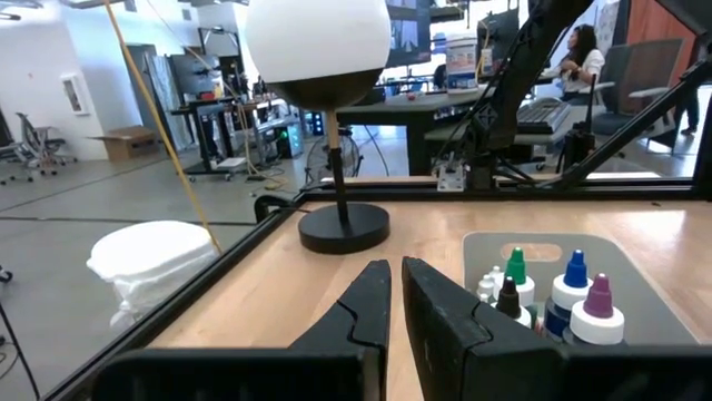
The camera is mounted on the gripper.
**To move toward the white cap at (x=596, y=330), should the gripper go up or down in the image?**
Down.

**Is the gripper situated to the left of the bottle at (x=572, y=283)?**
Yes.

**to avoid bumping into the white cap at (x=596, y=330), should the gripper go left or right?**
Left.

